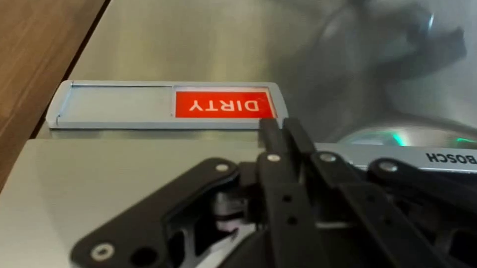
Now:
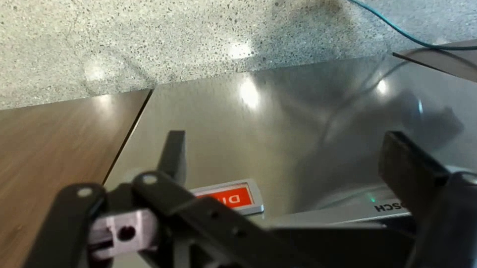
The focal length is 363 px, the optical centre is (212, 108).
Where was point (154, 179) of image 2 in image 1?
on the gripper
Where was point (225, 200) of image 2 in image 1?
[240, 105]
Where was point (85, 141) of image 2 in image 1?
out of view
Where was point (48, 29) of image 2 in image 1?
out of view
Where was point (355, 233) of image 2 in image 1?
on the gripper
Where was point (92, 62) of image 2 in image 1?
out of view
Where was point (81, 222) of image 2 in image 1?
on the gripper
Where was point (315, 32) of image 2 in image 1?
out of view
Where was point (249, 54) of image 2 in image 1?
out of view
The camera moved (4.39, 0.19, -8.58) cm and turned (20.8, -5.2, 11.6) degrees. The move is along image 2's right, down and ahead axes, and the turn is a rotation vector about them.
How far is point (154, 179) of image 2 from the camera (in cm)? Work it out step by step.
Match in image 1: it moves with the camera, so can't triangulate
Depth by eye: about 11.6 cm
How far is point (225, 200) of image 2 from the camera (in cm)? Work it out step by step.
Match in image 1: (240, 105)
Lens distortion: small
With the camera's turn undone = (240, 105) rotated by (-20.8, 5.2, -11.6) degrees = (289, 233)
Parallax in x = 289 - 225 = 64 px
Pixels from centre = 289 - 212 = 77 px
Depth = (focal length * move right - pixels from centre * move ahead) / parallax = (363 * 4.39 - 77 * (-8.58)) / 64 = (1593.57 - (-660.66)) / 64 = 2254.23 / 64 = 35.2 cm
